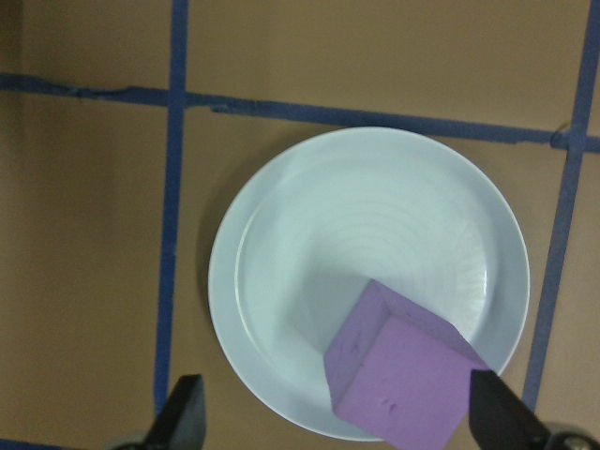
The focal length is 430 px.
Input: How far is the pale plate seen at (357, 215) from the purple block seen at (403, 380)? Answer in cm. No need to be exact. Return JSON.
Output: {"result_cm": 10}
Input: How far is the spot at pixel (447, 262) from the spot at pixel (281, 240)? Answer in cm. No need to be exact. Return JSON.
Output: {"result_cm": 10}
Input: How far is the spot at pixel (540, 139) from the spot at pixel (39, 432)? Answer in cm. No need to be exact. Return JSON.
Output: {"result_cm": 37}
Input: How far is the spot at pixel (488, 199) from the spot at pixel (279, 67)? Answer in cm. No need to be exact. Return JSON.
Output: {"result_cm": 15}
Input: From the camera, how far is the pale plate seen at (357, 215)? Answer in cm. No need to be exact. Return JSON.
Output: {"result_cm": 26}
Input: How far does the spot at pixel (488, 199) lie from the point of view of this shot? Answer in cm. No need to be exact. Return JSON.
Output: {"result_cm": 26}
